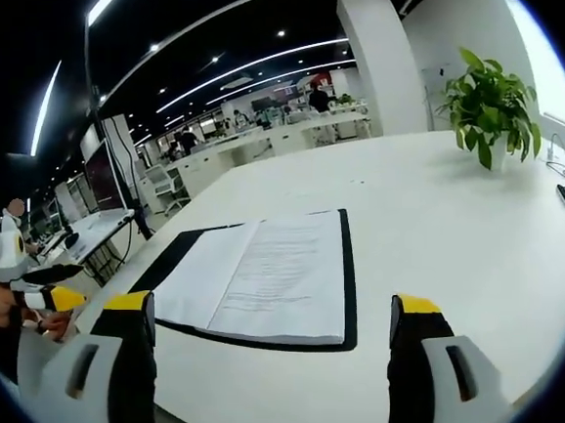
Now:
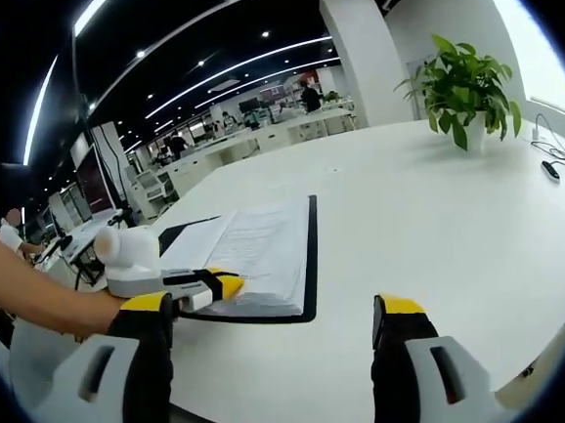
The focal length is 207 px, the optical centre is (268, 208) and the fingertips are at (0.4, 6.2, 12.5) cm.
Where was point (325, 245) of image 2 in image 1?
[361, 267]
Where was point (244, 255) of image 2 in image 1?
[274, 273]
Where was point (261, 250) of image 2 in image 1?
[292, 269]
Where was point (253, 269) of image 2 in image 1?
[286, 290]
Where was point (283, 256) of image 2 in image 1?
[318, 278]
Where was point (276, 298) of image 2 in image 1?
[314, 325]
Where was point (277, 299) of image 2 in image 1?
[315, 326]
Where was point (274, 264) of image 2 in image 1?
[308, 286]
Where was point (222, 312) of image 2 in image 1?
[256, 337]
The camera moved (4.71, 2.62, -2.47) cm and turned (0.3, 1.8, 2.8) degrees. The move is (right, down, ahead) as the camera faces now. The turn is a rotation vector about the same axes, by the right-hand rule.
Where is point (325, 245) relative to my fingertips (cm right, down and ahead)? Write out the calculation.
Same point in image 1: (361, 267)
Lens distortion: too large to triangulate
Depth: about 31.3 cm
Right of the camera: about 8.9 cm
Down from the camera: about 5.9 cm
From the fingertips = (right, down, depth) - fingertips = (8.9, 5.9, 31.3) - (0.4, 6.2, 12.5) = (8.5, -0.3, 18.8) cm
Between the fingers? no
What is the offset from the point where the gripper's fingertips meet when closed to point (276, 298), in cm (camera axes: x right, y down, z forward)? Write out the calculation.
Same point in image 1: (314, 325)
Lens distortion: too large to triangulate
Depth: about 23.1 cm
Right of the camera: about 0.9 cm
Down from the camera: about 10.8 cm
From the fingertips = (right, down, depth) - fingertips = (0.9, 10.8, 23.1) - (0.4, 6.2, 12.5) = (0.5, 4.6, 10.6) cm
Between the fingers? no
